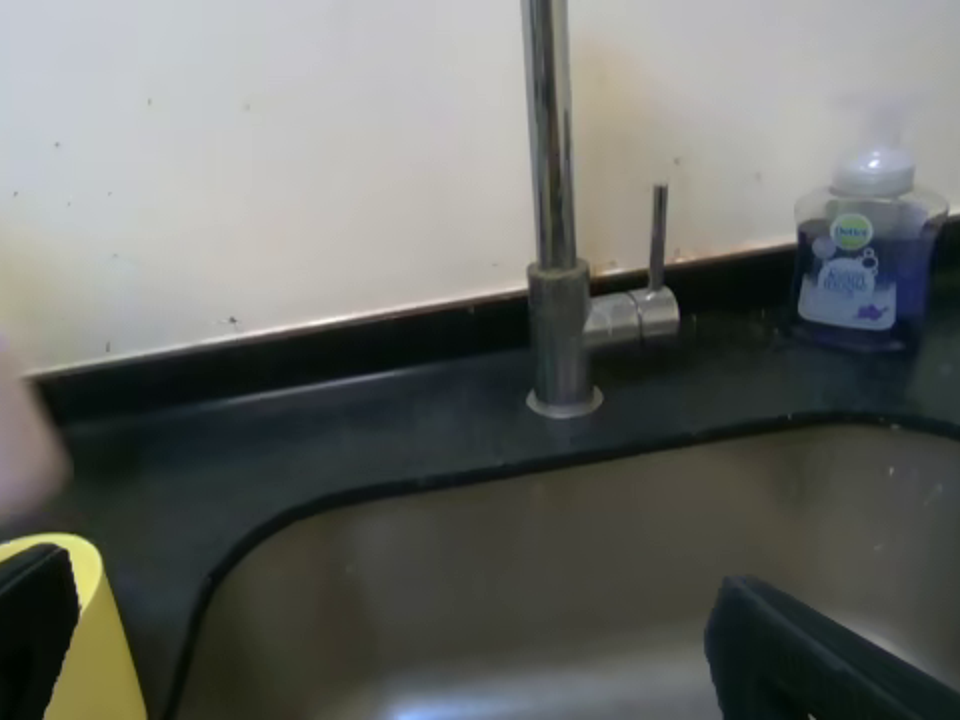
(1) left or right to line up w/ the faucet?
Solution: right
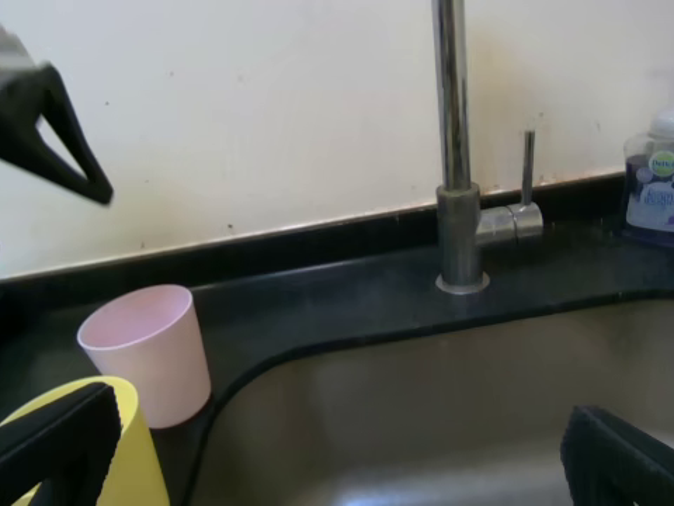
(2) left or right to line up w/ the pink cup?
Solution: left
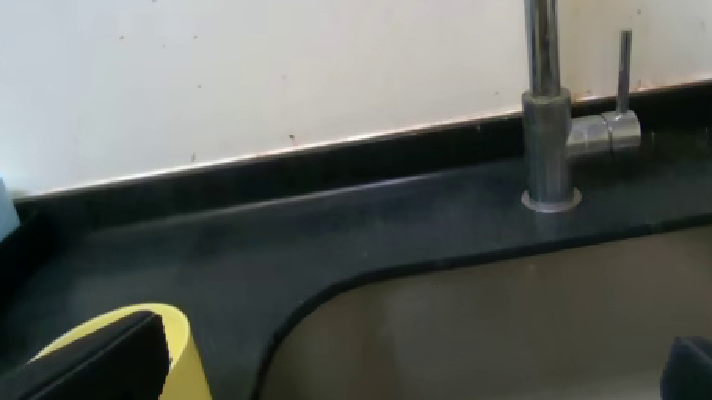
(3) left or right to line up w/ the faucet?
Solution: right
